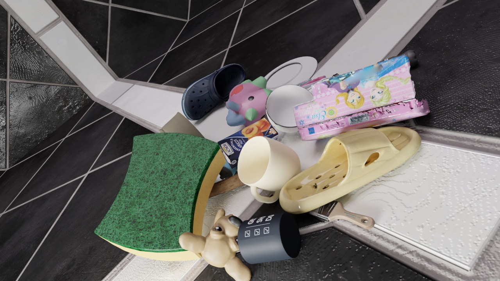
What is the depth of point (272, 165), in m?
0.637
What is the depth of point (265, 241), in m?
0.558
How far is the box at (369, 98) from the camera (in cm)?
67.4
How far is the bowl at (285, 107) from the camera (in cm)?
82.3
